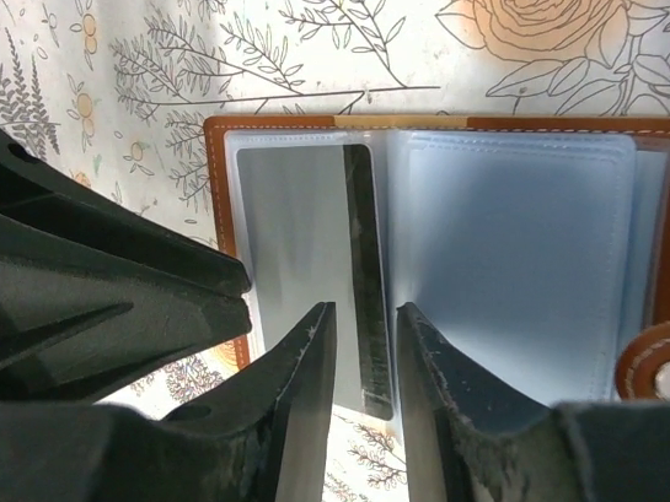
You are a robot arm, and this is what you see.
does the point at x=417, y=27 sit closer to the lens than the point at x=280, y=73 does
(Y/N)
Y.

Can you tell if the point at x=598, y=37 is closer to the camera than the point at x=216, y=108? (Y/N)
Y.

From the camera's point of view, is the point at x=244, y=309 more than 80 millimetres away? (Y/N)
Y.

Please verify whether the lens is less than 300 millimetres from the point at x=382, y=384. (Y/N)
Y.

Straight-line distance, the point at x=417, y=27 to the point at x=280, y=73?
About 52 millimetres.

how far away is the point at x=594, y=101 from the camera in this shot
About 116 millimetres.

